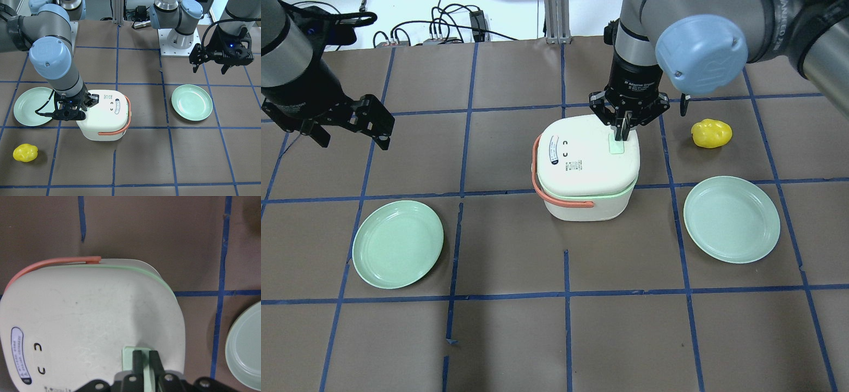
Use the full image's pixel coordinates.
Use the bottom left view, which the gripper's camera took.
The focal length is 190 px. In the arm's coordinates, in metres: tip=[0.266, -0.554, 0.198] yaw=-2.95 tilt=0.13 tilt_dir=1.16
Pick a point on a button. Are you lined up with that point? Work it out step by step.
Button: at (128, 352)
Where the gripper would land: (145, 303)
Offset right in the image ≈ -0.015 m
Offset up in the image ≈ 0.007 m (measured parallel to the ground, though from here the point appears below the landing spot)
Image right, in the arm's axes = (cos(yaw), sin(yaw)) = (cos(-2.95), sin(-2.95)) = (-0.982, -0.190)
Image up, in the arm's axes = (-sin(yaw), cos(yaw)) = (0.190, -0.982)
Move = offset right · image right + offset up · image up = -0.015 · (-0.982, -0.190) + 0.007 · (0.190, -0.982) = (0.016, -0.004) m
New position = tip + move = (0.266, -0.554) + (0.016, -0.004) = (0.282, -0.558) m
Distance to move = √(0.016² + (-0.004)²) = 0.016 m
Lined up (within 0.02 m)? 0.016 < 0.02, so yes
